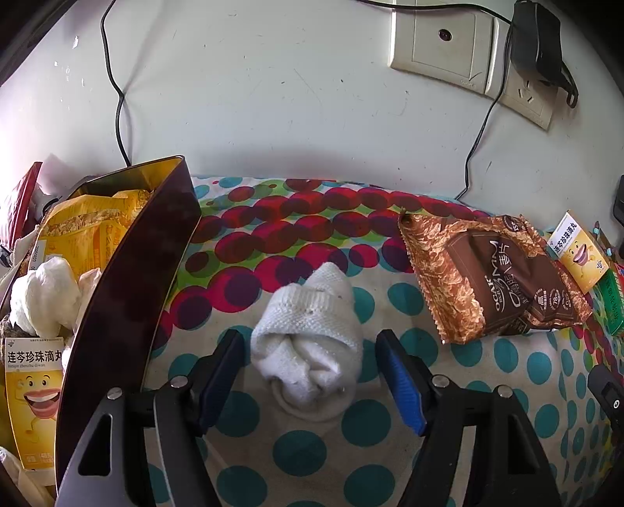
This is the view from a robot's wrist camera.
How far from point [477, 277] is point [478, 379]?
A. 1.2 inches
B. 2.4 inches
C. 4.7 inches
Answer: B
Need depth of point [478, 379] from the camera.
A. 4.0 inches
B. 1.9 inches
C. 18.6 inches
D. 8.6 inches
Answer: A
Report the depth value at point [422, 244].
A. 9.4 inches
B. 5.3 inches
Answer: B
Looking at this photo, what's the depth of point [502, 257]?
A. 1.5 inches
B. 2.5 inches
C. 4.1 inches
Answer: C
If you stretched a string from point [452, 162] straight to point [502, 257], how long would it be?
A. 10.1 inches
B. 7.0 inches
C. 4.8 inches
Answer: C
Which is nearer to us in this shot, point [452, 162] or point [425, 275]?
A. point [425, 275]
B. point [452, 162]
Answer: A
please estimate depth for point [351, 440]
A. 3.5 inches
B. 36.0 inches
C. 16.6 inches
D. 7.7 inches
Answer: A
